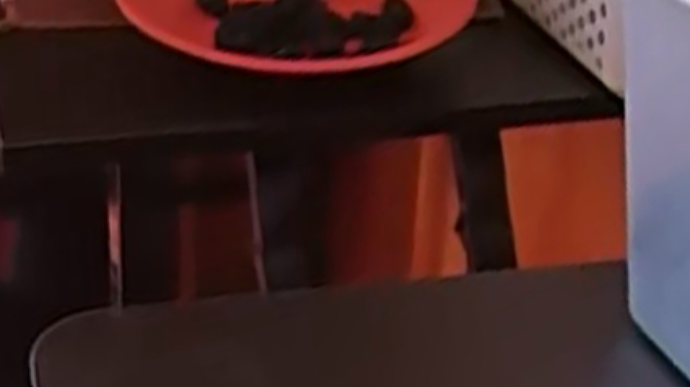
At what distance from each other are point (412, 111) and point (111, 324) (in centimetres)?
25.2

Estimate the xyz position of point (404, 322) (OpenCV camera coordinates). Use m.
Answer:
(0.022, 0.048, 0.473)

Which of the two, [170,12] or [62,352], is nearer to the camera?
[62,352]

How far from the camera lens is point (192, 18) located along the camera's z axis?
746 millimetres

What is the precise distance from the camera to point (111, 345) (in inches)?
17.64

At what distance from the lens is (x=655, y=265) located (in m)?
0.466

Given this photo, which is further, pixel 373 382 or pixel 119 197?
pixel 119 197

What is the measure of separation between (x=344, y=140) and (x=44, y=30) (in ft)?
0.660

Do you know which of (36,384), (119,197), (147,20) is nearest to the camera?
(36,384)

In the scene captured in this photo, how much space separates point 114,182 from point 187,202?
0.186ft

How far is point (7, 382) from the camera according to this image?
937 millimetres

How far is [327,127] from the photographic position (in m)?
0.658

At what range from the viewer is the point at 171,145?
0.635 metres

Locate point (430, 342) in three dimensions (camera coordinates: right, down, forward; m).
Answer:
(0.031, 0.054, 0.471)

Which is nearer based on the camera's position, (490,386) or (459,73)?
(490,386)

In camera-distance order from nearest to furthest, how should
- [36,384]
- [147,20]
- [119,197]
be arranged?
[36,384]
[119,197]
[147,20]

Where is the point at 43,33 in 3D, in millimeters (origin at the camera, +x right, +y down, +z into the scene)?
(-178, -95, 744)

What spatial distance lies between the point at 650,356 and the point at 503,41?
31.4 cm

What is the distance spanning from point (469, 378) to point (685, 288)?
8.1cm

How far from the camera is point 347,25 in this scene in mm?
742

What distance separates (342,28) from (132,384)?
36.0 centimetres

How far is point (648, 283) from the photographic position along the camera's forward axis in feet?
1.555

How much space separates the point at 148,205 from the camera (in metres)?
0.667
